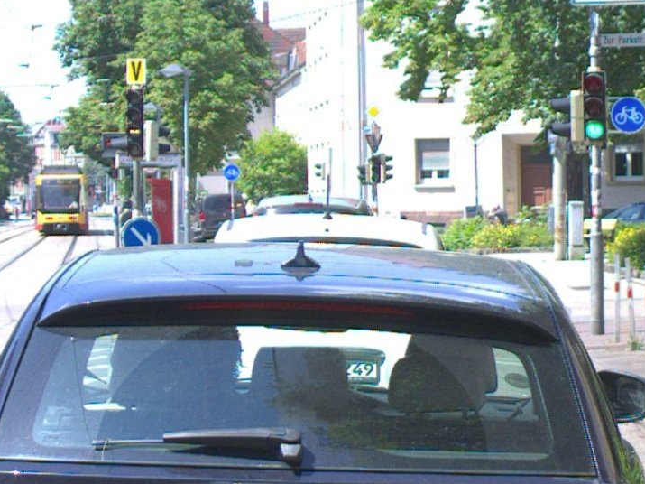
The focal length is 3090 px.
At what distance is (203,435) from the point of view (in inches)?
294

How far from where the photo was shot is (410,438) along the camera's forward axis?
7.14 m

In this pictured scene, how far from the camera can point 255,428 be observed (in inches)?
314

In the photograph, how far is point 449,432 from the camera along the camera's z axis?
6.93 m

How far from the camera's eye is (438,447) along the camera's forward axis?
25.5ft

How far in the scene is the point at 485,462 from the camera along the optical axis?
6320 millimetres
